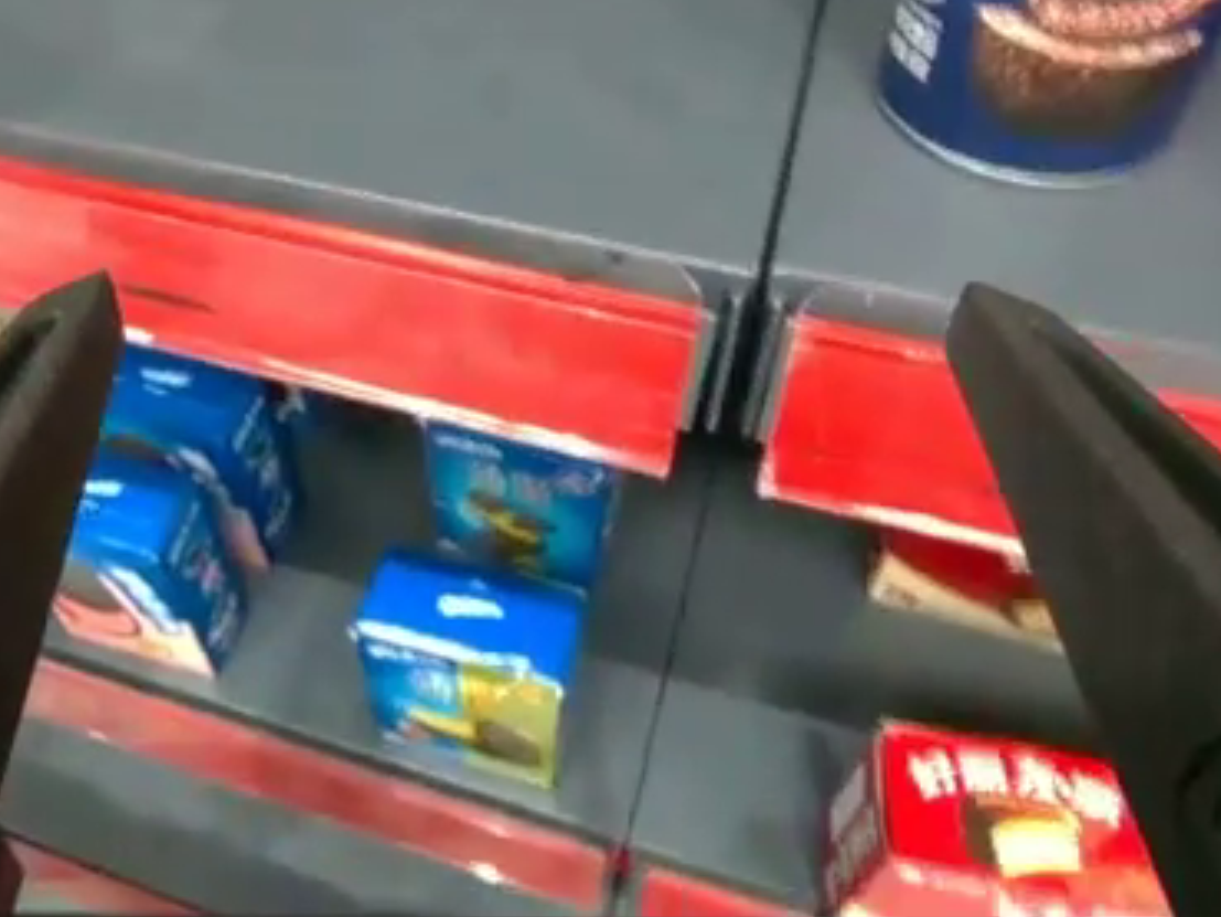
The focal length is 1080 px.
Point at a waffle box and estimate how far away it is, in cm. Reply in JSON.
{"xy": [464, 630], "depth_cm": 45.3}
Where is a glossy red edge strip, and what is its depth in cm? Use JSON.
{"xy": [451, 829], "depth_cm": 53.3}
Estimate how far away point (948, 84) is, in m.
0.228
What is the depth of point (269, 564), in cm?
58.1
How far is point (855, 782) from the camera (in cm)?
46.6
